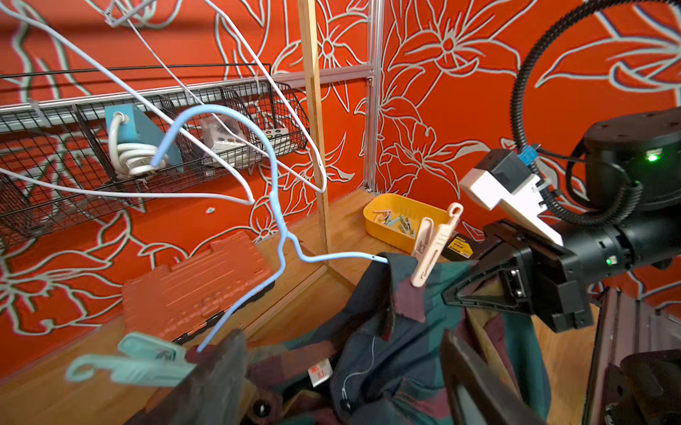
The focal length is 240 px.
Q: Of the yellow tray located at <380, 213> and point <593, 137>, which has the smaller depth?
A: point <593, 137>
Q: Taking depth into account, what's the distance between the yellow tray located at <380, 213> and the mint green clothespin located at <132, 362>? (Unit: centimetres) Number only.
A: 67.6
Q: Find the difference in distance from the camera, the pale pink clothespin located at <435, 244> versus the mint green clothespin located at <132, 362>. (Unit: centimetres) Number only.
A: 6.2
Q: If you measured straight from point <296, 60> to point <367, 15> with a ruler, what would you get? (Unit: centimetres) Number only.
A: 28.7
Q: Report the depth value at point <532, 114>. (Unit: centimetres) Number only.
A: 54.8
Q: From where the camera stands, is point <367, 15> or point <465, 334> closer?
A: point <465, 334>
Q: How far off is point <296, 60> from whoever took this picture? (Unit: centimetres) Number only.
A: 60.8
